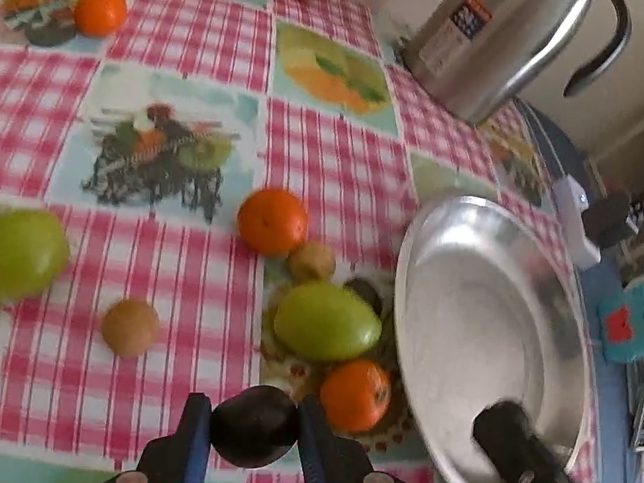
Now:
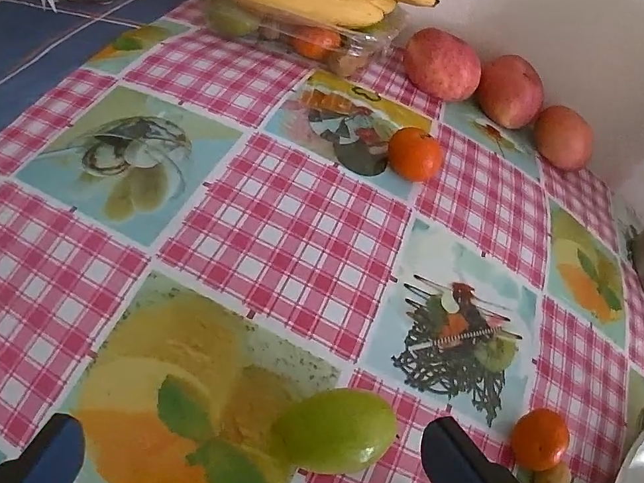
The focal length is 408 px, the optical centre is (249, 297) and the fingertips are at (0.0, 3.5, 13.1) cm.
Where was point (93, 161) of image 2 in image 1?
out of view
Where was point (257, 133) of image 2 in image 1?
out of view
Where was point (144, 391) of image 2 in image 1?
out of view
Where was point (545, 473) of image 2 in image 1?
[295, 255]
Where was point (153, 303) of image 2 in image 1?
out of view
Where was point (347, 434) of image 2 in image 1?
[18, 251]
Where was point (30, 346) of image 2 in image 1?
out of view
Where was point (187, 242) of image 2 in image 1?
out of view
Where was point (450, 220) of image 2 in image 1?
[145, 56]
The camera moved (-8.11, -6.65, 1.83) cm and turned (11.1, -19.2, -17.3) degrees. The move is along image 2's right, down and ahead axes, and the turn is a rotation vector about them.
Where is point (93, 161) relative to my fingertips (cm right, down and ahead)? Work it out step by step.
Same point in image 1: out of view, so can't triangulate
Depth: about 24.0 cm
Right of the camera: about -10.1 cm
Down from the camera: about -8.8 cm
Offset = (right, down, depth) - fingertips = (-10.1, -8.8, 24.0) - (0.0, 3.5, 13.1) = (-10.1, -12.3, 10.9) cm
Is that point where the fingertips would close? no
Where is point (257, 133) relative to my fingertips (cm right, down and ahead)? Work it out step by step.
Same point in image 1: out of view, so can't triangulate
Depth: about 26.7 cm
Right of the camera: about 0.6 cm
Down from the camera: about -11.4 cm
Offset = (right, down, depth) - fingertips = (0.6, -11.4, 26.7) - (0.0, 3.5, 13.1) = (0.6, -14.9, 13.6) cm
Is that point where the fingertips would close? no
